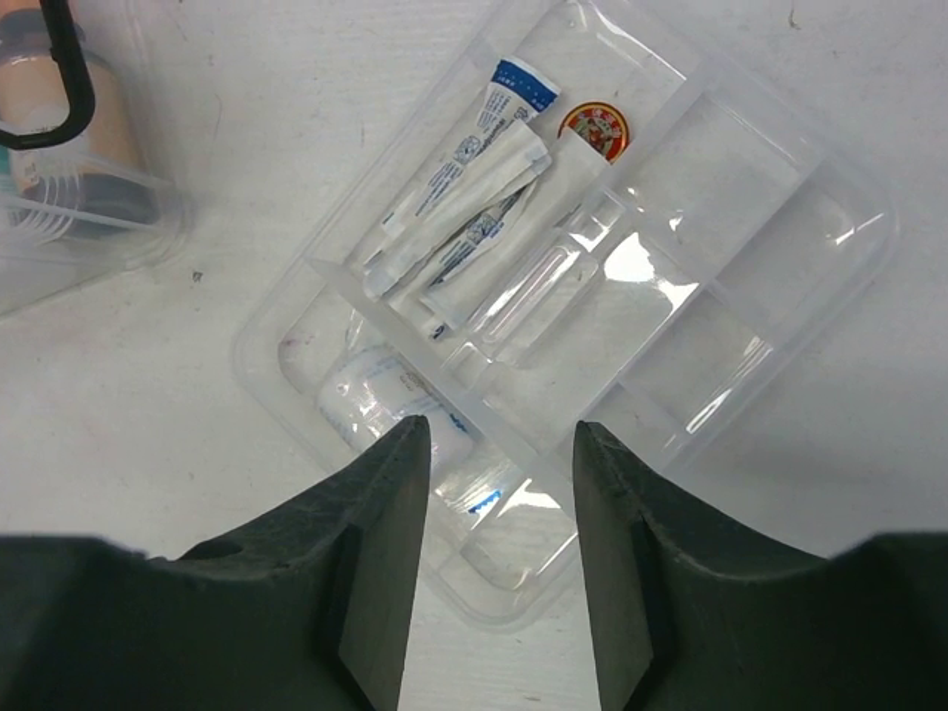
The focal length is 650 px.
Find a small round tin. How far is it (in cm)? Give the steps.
Pixel: (596, 129)
Opposite edges: (572, 110), (629, 144)
Span in the image = √((629 − 572)² + (144 − 110)²) = 66 px
True span ≈ 2.4 cm
Depth = focal length × true span ÷ span in the image = 650 × 2.4 ÷ 66 = 23.6 cm
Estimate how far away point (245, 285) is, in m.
0.275
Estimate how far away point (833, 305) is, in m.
0.225
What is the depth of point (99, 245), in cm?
26.6
